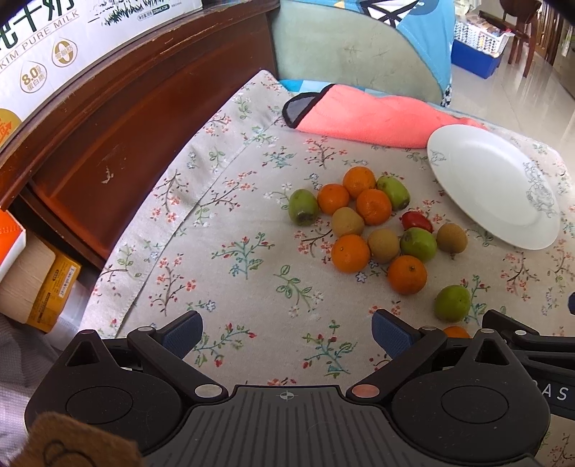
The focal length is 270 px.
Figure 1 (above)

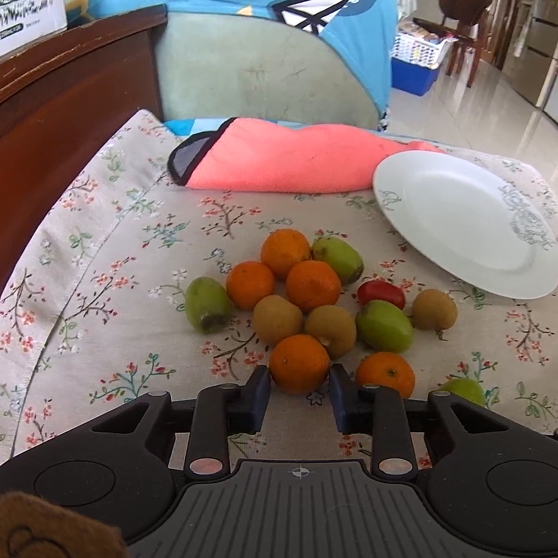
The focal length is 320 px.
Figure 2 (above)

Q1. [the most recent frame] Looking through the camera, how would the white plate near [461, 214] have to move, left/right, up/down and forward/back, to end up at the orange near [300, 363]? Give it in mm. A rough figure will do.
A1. 152 mm to the left / 110 mm down / 119 mm back

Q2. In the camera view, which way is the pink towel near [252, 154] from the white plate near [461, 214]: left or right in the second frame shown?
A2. Left

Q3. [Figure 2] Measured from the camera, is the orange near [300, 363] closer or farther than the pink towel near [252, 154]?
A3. Closer

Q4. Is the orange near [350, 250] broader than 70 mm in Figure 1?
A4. No

